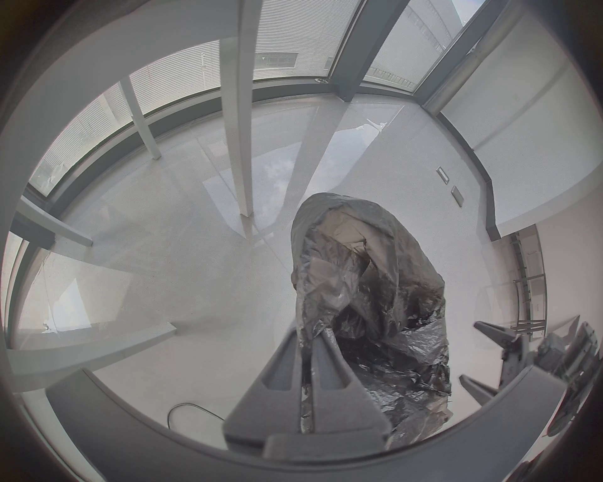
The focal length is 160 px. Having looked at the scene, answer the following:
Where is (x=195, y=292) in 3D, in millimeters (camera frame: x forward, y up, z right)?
(309, -111, -232)

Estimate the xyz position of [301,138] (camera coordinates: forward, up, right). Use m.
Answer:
(0.514, 0.369, 0.002)

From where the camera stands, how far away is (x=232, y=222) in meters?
0.374

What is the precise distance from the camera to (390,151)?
0.650 metres

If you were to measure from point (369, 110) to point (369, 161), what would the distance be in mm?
505

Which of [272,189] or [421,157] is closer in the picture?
[272,189]

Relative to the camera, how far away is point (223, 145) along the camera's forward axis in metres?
0.426

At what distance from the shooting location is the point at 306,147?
50.5 centimetres

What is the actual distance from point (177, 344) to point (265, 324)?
0.686 ft

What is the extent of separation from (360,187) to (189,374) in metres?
0.710

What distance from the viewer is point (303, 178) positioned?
1.519ft

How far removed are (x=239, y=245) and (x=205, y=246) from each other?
81mm

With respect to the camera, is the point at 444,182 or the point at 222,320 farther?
the point at 444,182

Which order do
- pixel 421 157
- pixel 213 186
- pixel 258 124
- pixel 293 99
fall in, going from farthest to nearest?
1. pixel 421 157
2. pixel 293 99
3. pixel 258 124
4. pixel 213 186

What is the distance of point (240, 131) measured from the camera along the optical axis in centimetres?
16.8

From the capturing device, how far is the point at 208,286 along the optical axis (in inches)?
12.63

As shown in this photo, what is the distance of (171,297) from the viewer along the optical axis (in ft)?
0.954

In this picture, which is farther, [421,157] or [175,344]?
[421,157]

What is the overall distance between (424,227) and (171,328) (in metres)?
0.864

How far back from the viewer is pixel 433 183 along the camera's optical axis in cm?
69.3

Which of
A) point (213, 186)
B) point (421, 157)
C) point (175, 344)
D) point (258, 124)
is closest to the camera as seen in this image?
point (175, 344)

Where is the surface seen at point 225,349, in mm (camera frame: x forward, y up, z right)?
(293, -231, -164)

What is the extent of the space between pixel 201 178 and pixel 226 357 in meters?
0.449
